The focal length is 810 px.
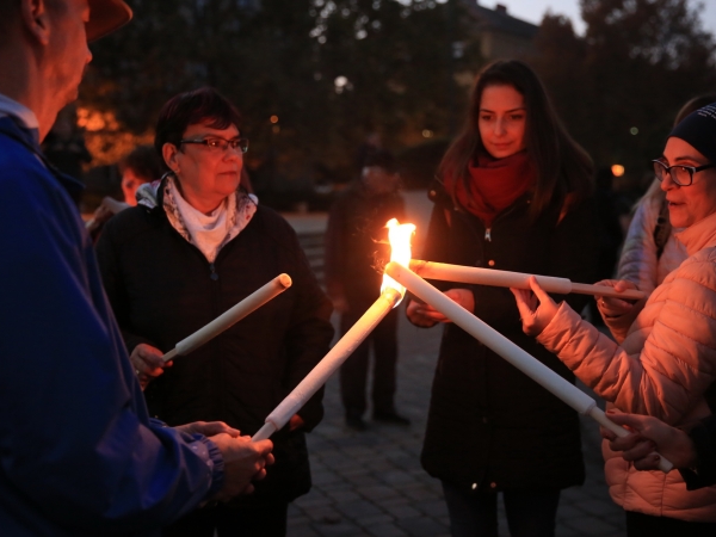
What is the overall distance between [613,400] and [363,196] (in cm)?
477

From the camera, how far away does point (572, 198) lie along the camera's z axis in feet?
9.90

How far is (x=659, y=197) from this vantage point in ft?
12.3

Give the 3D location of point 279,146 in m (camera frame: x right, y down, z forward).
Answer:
(-2.80, -4.38, 29.14)

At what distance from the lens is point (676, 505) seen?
7.76ft

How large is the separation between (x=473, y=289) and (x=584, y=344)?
69cm

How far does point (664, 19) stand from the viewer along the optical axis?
43272 millimetres

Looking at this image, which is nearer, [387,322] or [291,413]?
[291,413]

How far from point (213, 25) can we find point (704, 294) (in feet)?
91.1

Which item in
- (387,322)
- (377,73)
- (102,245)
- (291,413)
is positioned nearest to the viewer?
(291,413)

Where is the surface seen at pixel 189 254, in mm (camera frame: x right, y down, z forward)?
(-609, -50, 2946)

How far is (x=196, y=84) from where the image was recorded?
82.7 ft

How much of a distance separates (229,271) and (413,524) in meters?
2.65

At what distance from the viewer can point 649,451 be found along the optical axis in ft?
6.70

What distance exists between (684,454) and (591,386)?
1.00 ft

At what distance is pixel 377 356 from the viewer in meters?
7.23

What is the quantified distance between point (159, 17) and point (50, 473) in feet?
86.0

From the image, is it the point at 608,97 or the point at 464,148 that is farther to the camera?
the point at 608,97

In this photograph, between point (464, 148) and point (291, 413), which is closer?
point (291, 413)

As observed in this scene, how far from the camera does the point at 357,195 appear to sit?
6.99 meters

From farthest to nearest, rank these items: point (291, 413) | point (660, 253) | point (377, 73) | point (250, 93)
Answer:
point (377, 73)
point (250, 93)
point (660, 253)
point (291, 413)

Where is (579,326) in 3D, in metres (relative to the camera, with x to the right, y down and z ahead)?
(0.63, 0.17, 2.32)

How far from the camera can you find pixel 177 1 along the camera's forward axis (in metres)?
26.2
